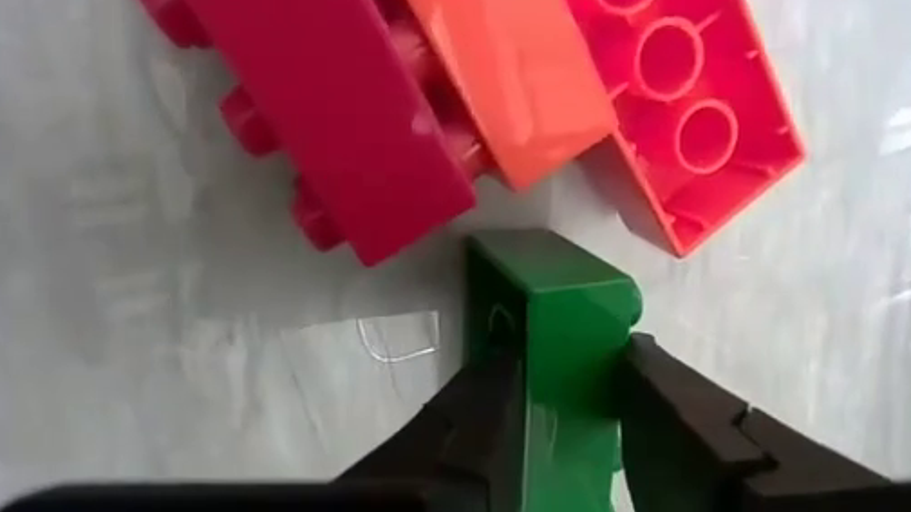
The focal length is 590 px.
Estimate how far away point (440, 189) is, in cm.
8.2
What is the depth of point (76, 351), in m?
0.10
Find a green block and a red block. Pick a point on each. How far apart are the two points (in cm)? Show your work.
Green block: at (555, 303), depth ≈ 9.4 cm
Red block: at (293, 4), depth ≈ 7.1 cm
Offset in the image plane ≈ 5.1 cm
Depth offset = 9.4 - 7.1 = 2.3 cm
Total distance = √(offset in the image plane² + depth offset²) = √(5.1² + 2.3²) = 5.6 cm
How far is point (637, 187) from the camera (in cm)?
10.2
